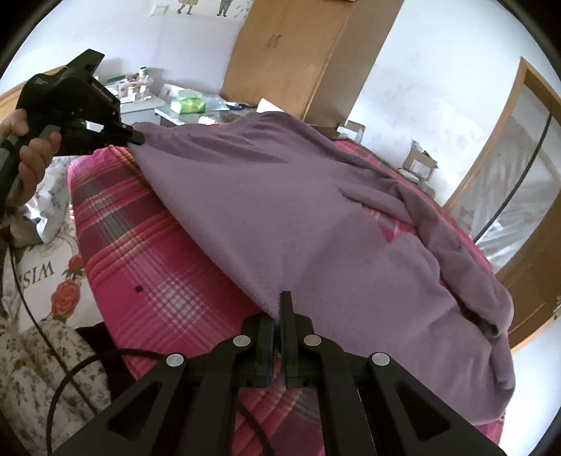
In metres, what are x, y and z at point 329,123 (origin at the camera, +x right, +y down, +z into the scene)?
(0.340, -0.802, 1.302)

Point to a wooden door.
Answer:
(526,182)

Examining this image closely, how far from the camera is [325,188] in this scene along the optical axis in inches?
10.92

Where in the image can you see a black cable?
(69, 378)

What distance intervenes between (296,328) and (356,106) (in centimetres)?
172.4

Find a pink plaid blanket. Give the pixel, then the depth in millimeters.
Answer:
(151, 267), 142 millimeters

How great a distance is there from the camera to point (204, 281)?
15.1cm

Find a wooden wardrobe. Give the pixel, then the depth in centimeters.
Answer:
(291, 56), 91.6 centimeters

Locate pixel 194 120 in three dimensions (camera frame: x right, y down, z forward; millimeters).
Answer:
(-322, -457, 687)

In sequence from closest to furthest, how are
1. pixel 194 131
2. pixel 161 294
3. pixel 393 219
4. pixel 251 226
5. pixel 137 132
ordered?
pixel 161 294, pixel 251 226, pixel 137 132, pixel 194 131, pixel 393 219

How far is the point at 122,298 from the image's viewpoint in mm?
118

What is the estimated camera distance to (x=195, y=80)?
1.166m

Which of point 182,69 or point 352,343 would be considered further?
point 182,69

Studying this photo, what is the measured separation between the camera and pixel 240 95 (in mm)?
1271

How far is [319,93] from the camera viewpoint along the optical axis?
0.999 metres

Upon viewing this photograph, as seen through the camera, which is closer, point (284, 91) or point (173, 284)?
point (173, 284)

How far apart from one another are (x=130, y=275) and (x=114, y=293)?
0.065ft

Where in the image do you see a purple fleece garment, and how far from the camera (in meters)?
[298, 210], 0.221 meters

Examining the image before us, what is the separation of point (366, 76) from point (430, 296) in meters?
1.634

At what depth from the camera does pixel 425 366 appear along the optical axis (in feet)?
0.460

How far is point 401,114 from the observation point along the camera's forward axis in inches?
44.81

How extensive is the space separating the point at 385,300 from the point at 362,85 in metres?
1.643
